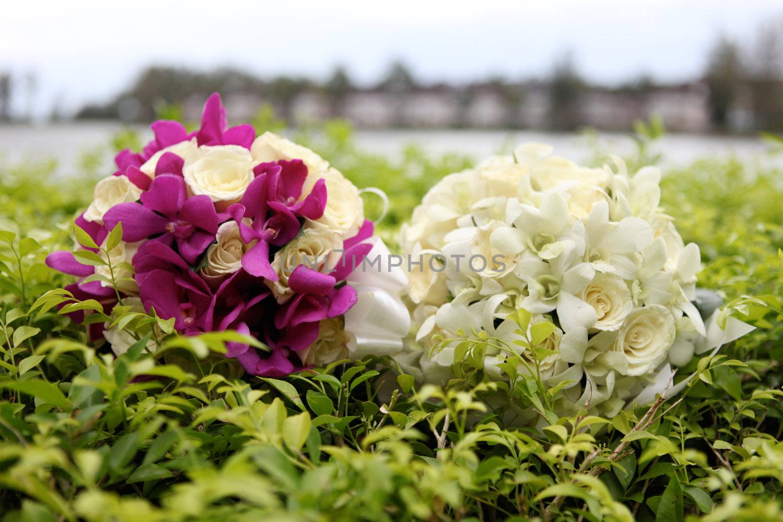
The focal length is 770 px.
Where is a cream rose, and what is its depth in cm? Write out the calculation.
Location: (567, 174)
Edge pixels: (531, 172), (610, 177)
Span in pixels = √((610 - 531)² + (177 - 172)²) = 79 px
Physical span ≈ 5.9 cm
Depth = focal length · physical span / span in pixels = 770 · 5.9 / 79 = 57.5 cm
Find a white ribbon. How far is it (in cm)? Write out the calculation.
Location: (377, 305)
Edge pixels: (375, 353), (379, 238)
Span in pixels = √((379 - 375)² + (353 - 238)²) = 115 px
Physical span ≈ 8.1 cm
Depth = focal length · physical span / span in pixels = 770 · 8.1 / 115 = 54.2 cm
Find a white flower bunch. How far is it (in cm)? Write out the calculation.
Location: (555, 272)
Edge pixels: (403, 228), (703, 322)
Span in pixels = √((703 - 403)² + (322 - 228)²) = 314 px
Physical span ≈ 21.1 cm
Depth = focal length · physical span / span in pixels = 770 · 21.1 / 314 = 51.7 cm
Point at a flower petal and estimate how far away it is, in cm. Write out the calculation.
Location: (135, 220)
Edge pixels: (103, 215), (165, 227)
Span in pixels = √((165 - 103)² + (227 - 215)²) = 63 px
Physical span ≈ 4.2 cm
Depth = focal length · physical span / span in pixels = 770 · 4.2 / 63 = 51.3 cm
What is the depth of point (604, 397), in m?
0.49
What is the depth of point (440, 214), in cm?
56.7
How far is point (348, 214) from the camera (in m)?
0.55
